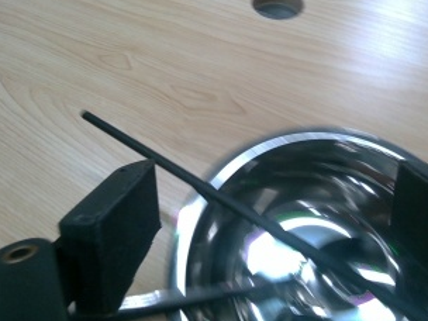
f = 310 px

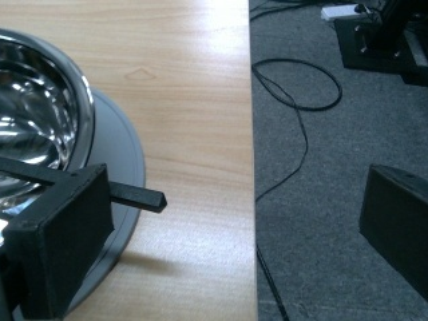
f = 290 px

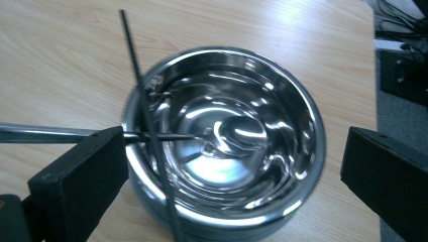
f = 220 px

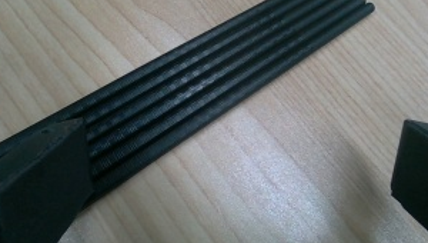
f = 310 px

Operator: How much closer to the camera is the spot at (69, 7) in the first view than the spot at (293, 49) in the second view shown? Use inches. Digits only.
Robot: 36.8
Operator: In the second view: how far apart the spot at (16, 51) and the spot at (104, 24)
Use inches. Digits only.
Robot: 4.0
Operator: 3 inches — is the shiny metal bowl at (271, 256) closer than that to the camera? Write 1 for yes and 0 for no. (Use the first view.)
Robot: 0
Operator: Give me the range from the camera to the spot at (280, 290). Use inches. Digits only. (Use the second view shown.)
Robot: 29.8
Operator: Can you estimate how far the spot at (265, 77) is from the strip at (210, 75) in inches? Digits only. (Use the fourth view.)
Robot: 0.8
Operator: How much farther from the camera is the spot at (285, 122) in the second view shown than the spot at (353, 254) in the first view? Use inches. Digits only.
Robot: 34.7
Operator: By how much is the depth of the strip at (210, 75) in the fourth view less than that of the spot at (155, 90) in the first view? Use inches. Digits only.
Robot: 4.9
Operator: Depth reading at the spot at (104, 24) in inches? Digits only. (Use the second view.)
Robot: 9.0
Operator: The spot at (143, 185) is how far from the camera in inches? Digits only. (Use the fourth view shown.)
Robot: 4.0
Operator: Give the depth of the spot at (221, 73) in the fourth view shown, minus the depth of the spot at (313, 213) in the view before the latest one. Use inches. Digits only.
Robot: -2.4
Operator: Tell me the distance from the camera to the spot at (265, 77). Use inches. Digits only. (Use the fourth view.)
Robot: 4.4
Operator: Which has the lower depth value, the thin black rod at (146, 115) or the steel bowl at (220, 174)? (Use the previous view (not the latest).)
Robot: thin black rod
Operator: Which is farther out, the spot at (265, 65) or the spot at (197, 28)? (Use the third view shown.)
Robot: spot at (197, 28)
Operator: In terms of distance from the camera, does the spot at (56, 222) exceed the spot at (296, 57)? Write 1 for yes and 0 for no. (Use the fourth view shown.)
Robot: 0
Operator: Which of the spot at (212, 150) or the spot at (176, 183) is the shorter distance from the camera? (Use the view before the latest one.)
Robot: spot at (176, 183)
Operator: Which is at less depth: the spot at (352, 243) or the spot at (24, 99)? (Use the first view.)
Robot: spot at (352, 243)
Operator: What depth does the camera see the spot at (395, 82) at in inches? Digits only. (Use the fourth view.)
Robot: 4.6
